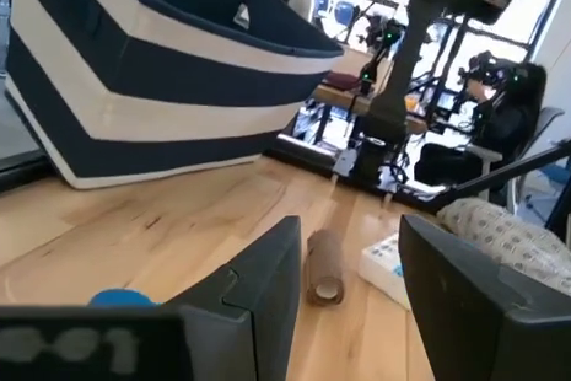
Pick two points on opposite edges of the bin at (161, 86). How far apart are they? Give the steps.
Physical size: about 38.6 cm
Edge pixels: (7, 63), (333, 63)
Size in pixels = 333 - 7 = 326 px
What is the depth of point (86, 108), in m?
0.373
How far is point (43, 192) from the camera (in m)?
0.448
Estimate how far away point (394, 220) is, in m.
0.692
